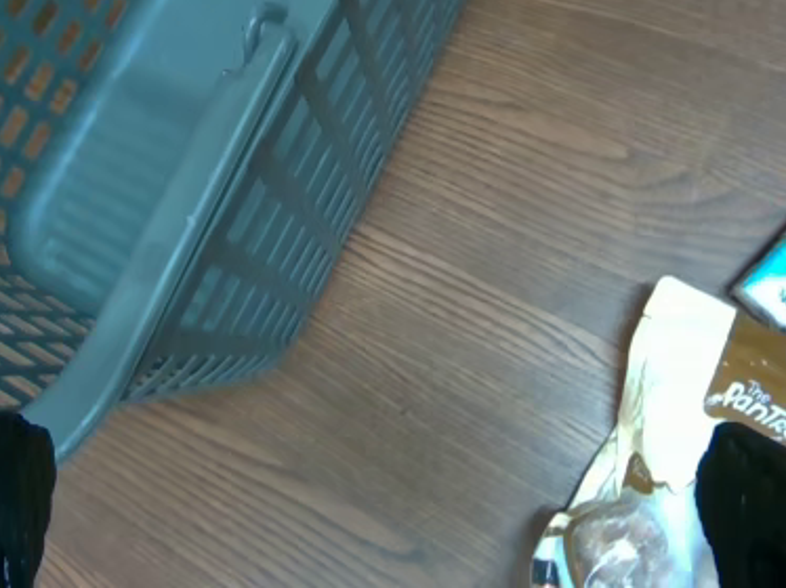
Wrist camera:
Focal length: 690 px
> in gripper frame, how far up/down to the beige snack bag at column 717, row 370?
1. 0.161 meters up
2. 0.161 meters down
2.
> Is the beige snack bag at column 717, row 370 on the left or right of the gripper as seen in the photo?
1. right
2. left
1.
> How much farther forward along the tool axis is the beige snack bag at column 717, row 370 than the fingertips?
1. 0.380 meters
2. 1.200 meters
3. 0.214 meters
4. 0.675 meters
3.
